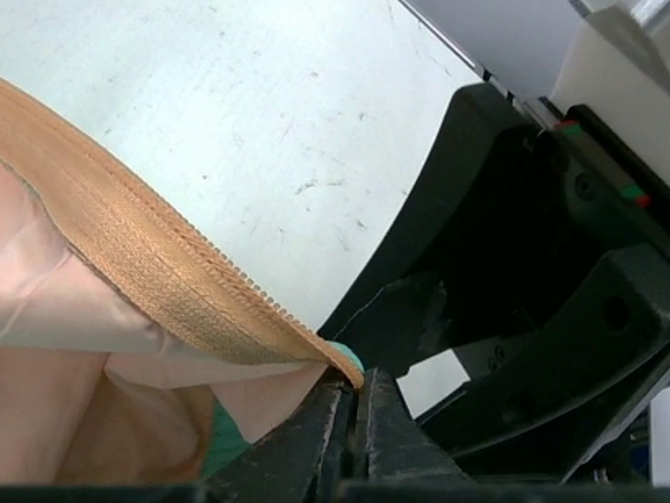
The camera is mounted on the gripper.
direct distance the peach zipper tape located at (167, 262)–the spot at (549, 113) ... 102 mm
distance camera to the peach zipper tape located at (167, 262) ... 146 mm
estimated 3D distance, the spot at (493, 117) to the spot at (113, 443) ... 166 mm
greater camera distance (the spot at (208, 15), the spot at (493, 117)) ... The spot at (208, 15)
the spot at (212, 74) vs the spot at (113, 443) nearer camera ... The spot at (113, 443)
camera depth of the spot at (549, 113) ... 167 mm
